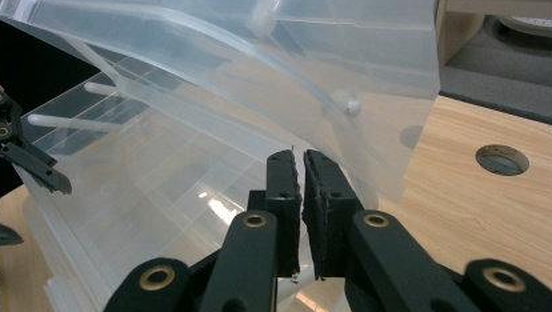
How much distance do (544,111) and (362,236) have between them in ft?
4.88

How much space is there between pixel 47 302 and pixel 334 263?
391mm

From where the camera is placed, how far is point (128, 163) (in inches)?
18.39

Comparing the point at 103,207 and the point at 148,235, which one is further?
the point at 103,207

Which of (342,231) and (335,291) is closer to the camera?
(342,231)

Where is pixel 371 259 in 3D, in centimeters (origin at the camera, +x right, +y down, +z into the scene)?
(2.0, 2.1, 6.0)

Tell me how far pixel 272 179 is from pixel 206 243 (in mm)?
271

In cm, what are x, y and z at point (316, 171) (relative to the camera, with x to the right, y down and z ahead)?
(1.3, 0.5, 9.2)

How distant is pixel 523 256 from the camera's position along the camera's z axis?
0.25 m

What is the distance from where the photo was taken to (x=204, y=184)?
0.40 m

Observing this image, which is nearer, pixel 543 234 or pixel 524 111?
pixel 543 234

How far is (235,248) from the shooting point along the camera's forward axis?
61 millimetres

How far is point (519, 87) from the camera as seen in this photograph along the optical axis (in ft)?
4.08

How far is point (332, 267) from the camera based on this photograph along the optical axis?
0.08 m

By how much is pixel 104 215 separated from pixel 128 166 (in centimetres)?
9.2

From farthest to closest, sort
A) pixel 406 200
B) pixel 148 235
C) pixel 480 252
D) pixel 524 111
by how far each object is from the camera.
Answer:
pixel 524 111 > pixel 148 235 > pixel 406 200 > pixel 480 252

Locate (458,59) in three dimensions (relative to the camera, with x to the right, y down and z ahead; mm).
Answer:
(932, -495, 1481)

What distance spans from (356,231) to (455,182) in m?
0.31

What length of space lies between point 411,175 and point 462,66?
4.663ft

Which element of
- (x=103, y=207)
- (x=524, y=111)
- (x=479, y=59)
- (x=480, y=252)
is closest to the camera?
(x=480, y=252)

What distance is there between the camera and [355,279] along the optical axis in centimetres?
7.3

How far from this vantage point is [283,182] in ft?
0.29

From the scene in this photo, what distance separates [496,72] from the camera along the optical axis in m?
1.34
